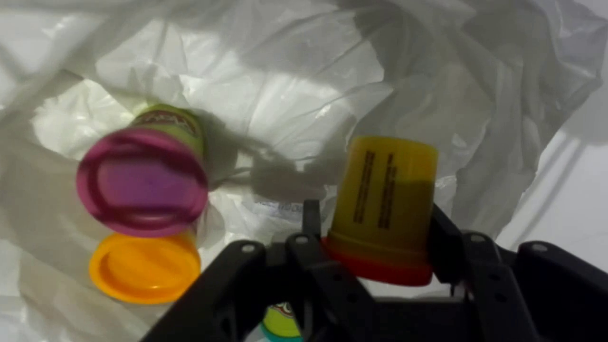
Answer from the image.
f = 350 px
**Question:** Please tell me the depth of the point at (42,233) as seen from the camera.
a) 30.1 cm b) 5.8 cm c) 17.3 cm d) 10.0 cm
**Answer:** c

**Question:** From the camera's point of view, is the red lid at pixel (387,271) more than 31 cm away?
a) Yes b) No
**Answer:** b

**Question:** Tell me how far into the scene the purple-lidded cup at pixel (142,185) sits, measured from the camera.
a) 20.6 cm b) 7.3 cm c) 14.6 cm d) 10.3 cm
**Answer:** c

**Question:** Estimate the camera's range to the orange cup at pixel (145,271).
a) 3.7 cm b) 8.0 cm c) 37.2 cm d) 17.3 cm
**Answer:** d

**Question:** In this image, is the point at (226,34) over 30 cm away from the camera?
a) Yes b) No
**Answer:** b

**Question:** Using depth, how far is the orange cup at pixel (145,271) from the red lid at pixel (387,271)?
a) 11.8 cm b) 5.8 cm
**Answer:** a

